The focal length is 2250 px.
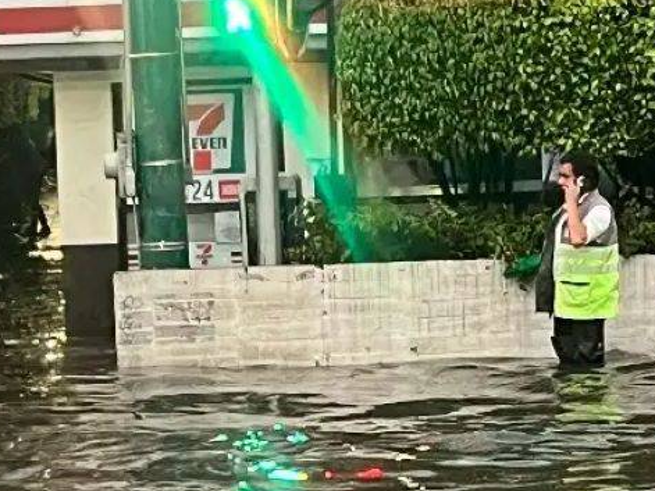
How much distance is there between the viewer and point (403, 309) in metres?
15.8

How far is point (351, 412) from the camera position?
13.3m

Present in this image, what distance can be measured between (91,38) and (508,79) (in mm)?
5748

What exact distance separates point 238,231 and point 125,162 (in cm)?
323

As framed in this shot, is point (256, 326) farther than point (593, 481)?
Yes

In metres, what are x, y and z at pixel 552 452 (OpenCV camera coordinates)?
(1.15, 1.06, 11.48)

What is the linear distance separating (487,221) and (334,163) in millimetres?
4384

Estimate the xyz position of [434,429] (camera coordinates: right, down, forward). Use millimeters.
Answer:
(594, 1019, 12483)

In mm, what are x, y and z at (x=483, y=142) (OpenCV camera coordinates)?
(1235, -816, 17886)

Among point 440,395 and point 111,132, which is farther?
point 111,132

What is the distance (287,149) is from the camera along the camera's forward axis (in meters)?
22.4

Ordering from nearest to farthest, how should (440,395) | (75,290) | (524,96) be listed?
1. (440,395)
2. (524,96)
3. (75,290)

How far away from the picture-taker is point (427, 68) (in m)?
17.5

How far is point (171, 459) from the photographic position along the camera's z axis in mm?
11741

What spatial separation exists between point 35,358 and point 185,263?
5.63 feet

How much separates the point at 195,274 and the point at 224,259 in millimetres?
3945

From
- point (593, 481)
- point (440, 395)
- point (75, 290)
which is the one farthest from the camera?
point (75, 290)

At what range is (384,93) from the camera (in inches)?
701

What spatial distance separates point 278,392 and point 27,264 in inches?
559

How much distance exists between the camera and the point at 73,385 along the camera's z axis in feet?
50.1

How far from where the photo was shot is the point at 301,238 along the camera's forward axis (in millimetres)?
17434

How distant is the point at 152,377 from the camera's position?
50.5 ft

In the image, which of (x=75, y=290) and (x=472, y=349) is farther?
(x=75, y=290)
